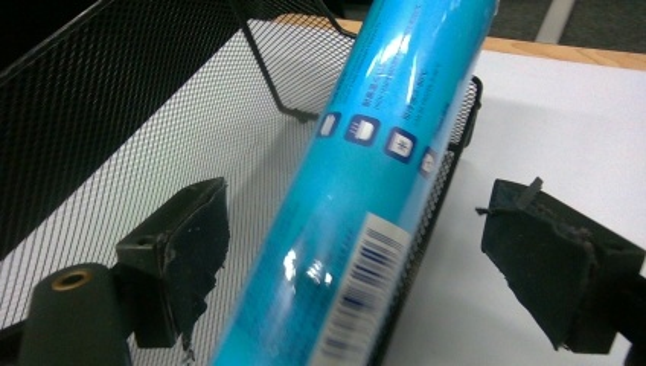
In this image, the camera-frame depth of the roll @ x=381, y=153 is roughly 13 cm.
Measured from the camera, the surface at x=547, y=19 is 120 cm away.
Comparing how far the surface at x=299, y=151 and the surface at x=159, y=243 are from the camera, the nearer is the surface at x=159, y=243.
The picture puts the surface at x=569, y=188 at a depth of 22 cm.
